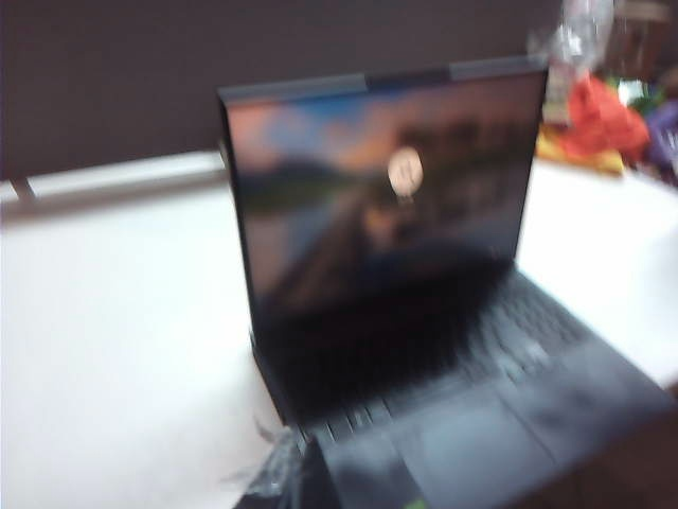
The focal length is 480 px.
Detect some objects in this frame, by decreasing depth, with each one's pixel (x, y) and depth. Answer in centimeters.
1. clear plastic bag: [580, 42], 101.0 cm
2. red plastic bag: [601, 122], 94.9 cm
3. black laptop: [379, 216], 50.4 cm

